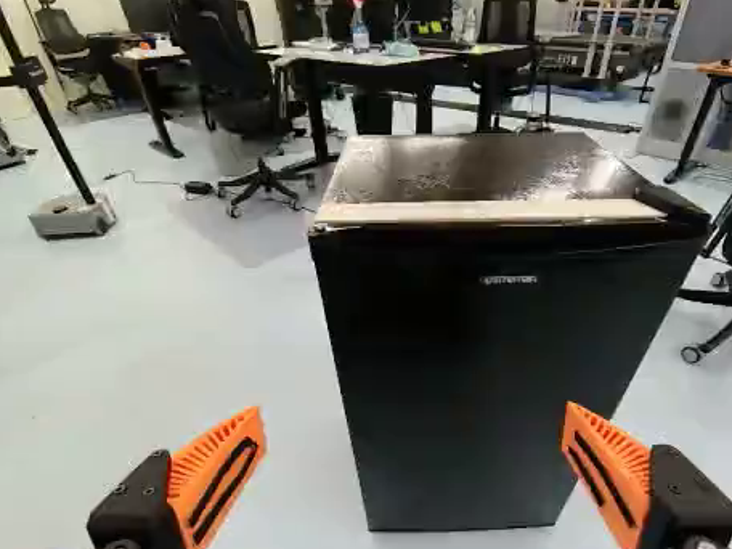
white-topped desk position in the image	<439, 61>
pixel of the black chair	<214, 44>
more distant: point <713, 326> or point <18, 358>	point <18, 358>
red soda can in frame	No.
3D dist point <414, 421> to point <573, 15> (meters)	6.42
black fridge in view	Yes.
